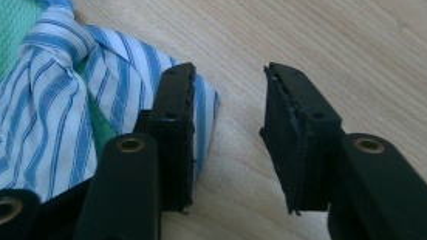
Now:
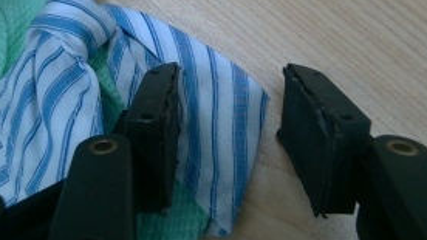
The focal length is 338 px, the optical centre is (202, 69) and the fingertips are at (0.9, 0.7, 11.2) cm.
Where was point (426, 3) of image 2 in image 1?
[344, 20]
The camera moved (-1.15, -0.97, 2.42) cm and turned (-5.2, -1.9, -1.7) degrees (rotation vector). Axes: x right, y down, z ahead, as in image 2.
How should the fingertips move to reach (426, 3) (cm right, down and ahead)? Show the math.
In image 1: (344, 20)
Lens distortion: small
With the camera's turn undone = (344, 20) rotated by (5.2, 1.9, 1.7) degrees = (362, -8)
Parallax in x = 362 - 426 = -64 px
Pixels from centre = 362 - 202 = 160 px
Depth = (focal length * move right - pixels from centre * move ahead) / parallax = (338 * (-1.15) - 160 * 2.42) / (-64) = (-388.7 - 387.2) / (-64) = -775.9 / (-64) = 12.1 cm
Right of the camera = (x - centre x) * depth / focal length = (426 - 202) * 12.1 / 338 = 8.0 cm
Down from the camera = (y - centre y) * depth / focal length = (3 - 69) * 12.1 / 338 = -2.4 cm
Offset = (right, down, depth) - fingertips = (8.0, -2.4, 12.1) - (0.9, 0.7, 11.2) = (7.1, -3.1, 0.9) cm
Between the fingers? no
